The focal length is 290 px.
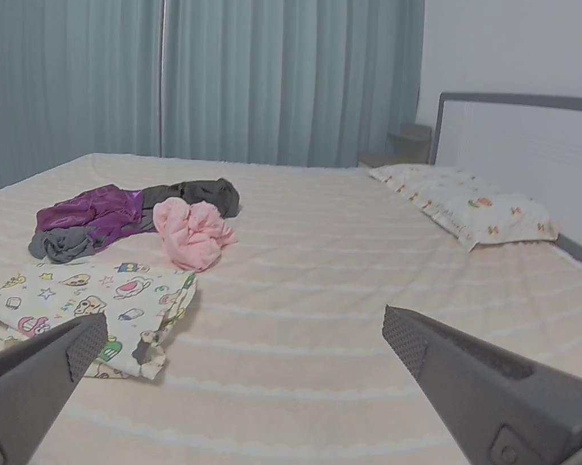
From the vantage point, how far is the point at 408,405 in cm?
35.1

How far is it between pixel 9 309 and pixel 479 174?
153.6cm

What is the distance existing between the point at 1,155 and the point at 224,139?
182.1 cm

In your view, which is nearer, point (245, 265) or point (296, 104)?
point (245, 265)

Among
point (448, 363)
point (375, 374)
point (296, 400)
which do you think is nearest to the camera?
point (448, 363)

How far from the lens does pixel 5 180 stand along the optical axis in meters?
1.62

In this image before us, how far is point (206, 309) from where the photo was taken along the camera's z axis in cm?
47.4

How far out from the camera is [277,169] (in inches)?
55.52

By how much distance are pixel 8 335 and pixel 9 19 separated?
2390mm

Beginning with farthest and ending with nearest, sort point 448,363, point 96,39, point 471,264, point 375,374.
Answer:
point 96,39, point 471,264, point 375,374, point 448,363

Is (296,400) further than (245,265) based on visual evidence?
No

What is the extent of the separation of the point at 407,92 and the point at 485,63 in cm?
65.6

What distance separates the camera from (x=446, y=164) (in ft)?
4.64

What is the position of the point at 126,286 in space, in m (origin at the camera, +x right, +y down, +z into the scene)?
(-0.260, 0.096, 0.432)

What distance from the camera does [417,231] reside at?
2.782 ft

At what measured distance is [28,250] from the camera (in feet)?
1.64

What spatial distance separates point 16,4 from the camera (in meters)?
1.07

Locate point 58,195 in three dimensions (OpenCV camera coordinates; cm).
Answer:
(-78.1, -9.5, 79.8)

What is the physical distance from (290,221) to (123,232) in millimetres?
450

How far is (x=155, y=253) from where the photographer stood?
0.60m

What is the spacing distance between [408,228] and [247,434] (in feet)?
2.39

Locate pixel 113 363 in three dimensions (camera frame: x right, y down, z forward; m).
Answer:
(-0.207, 0.170, 0.312)

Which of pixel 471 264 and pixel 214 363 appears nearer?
pixel 214 363
